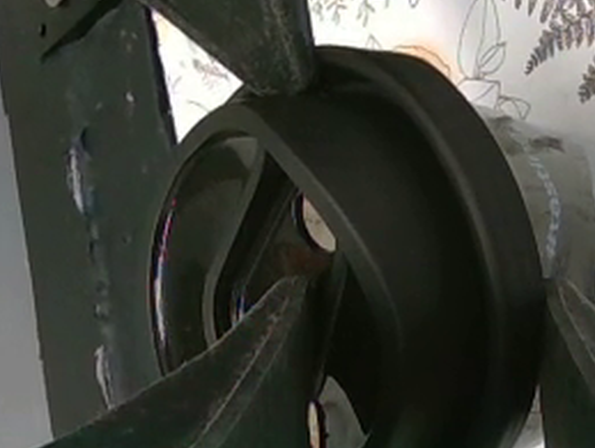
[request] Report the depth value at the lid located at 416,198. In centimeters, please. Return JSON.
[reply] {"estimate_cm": 13.2}
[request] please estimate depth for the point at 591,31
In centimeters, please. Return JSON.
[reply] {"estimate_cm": 22.3}
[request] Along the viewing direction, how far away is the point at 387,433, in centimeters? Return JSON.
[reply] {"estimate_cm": 13.3}
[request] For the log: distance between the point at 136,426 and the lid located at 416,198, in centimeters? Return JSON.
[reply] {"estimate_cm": 5.8}
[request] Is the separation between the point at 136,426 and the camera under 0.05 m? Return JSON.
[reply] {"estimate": false}
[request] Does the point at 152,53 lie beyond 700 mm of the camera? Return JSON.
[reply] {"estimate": false}
